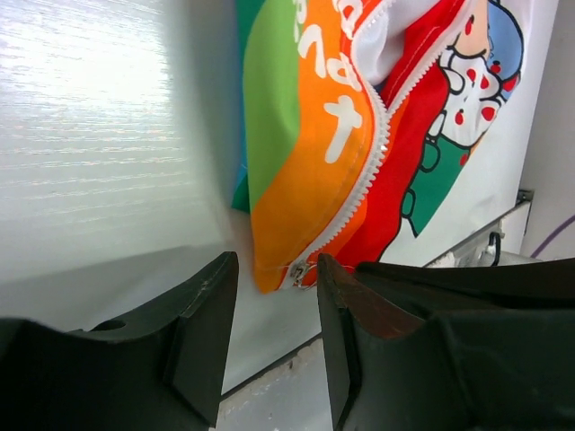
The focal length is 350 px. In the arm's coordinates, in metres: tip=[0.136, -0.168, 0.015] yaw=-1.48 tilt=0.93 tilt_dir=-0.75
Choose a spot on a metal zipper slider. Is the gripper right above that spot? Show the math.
Metal zipper slider: pixel (298, 270)
Going straight down, the gripper lands at: (230, 239)
Offset right in the image ≈ 0.041 m
Offset up in the image ≈ -0.029 m
Image right, in the arm's axes = (cos(yaw), sin(yaw)) = (cos(-1.48), sin(-1.48)) = (0.091, -0.996)
Image up, in the arm's axes = (-sin(yaw), cos(yaw)) = (0.996, 0.091)
Move = offset right × image right + offset up × image up = 0.041 × (0.091, -0.996) + (-0.029) × (0.996, 0.091) = (-0.025, -0.043) m
New position = tip + move = (0.136, -0.168) + (-0.025, -0.043) = (0.111, -0.211) m
Distance to move = √((-0.025)² + (-0.043)²) = 0.050 m
Lined up (within 0.02 m)? 0.050 ≥ 0.02, so no
